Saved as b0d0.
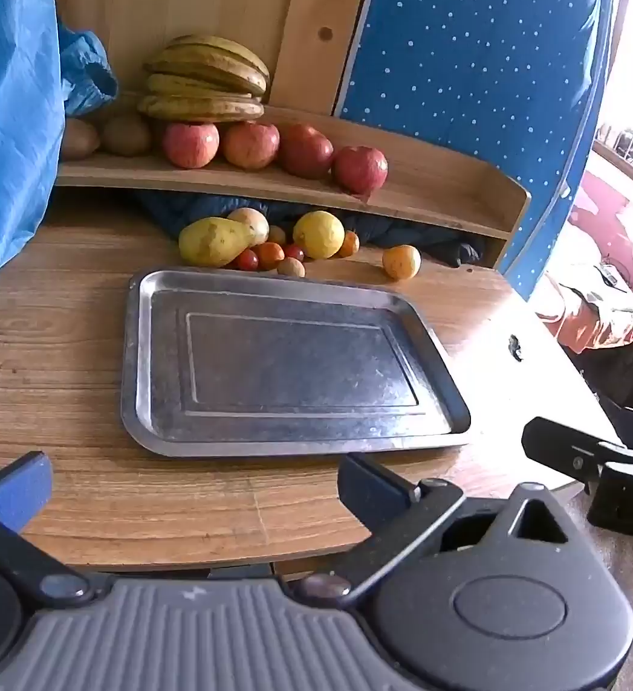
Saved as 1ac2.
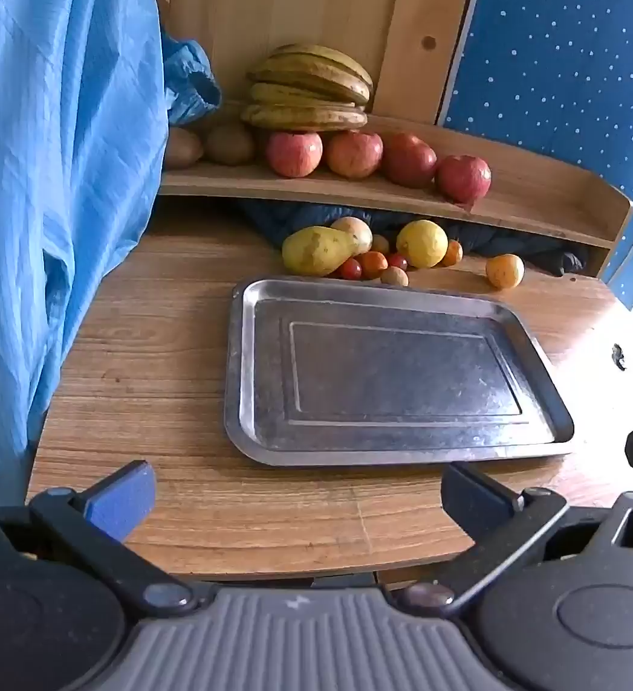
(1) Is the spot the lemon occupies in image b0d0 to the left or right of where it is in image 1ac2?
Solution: Left
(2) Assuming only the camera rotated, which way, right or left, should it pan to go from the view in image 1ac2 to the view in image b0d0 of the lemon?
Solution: Right
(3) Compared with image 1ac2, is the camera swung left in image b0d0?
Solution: No
